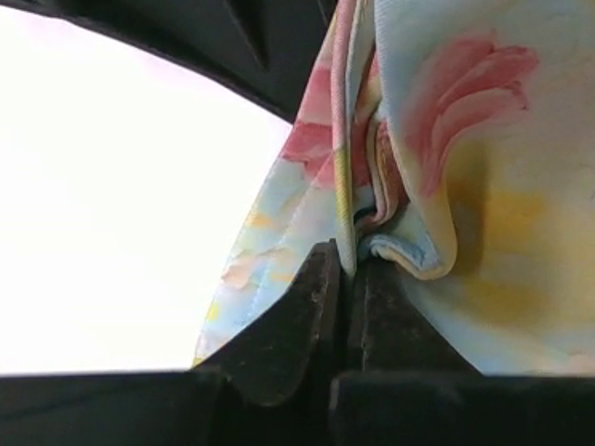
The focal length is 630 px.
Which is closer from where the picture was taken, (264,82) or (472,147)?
(472,147)

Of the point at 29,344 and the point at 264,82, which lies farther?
the point at 29,344

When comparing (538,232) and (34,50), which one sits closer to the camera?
(538,232)

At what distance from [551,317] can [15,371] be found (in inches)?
11.52

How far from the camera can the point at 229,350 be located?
0.087 metres

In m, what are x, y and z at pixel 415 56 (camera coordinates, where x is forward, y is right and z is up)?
(0.120, 0.023, 0.033)

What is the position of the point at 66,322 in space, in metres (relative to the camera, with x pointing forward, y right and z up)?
(0.305, -0.105, -0.045)

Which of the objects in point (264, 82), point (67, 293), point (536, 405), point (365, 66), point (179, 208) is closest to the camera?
point (536, 405)

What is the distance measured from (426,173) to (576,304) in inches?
2.06

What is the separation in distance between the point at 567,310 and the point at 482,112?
5.5 centimetres

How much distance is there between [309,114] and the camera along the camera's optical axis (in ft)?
0.453

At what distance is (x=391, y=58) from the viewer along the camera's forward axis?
11.9 cm

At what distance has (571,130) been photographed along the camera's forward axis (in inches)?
5.09

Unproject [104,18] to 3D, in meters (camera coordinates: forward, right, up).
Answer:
(0.146, -0.043, 0.047)

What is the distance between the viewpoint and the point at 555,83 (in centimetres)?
12.4

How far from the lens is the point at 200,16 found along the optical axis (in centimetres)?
14.6

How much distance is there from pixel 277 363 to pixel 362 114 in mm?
63

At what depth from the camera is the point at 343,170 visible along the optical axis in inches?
5.09

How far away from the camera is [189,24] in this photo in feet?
0.487

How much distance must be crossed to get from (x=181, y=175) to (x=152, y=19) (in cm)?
8.7

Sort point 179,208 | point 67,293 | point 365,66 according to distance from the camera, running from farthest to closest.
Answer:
1. point 67,293
2. point 179,208
3. point 365,66

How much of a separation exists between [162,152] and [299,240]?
96mm

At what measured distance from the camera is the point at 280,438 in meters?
0.047
